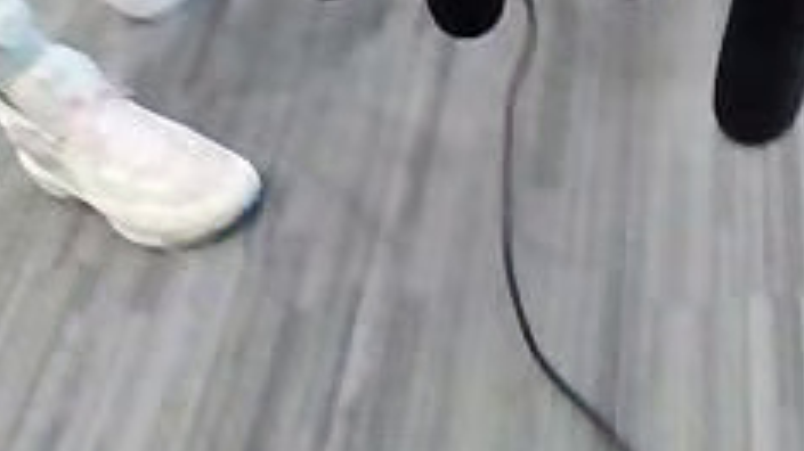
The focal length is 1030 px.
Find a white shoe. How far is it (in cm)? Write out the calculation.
Position in the image: (165, 186)
Endpoints: (12, 90), (228, 229)
Apparent size = √((228 − 12)² + (229 − 90)²) = 257 px
Physical size ≈ 21.9 cm
Depth = focal length × physical size ÷ apparent size = 1030 × 21.9 ÷ 257 = 87.8 cm
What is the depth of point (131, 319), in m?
0.846
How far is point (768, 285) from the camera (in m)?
0.708
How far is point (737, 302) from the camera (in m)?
0.708
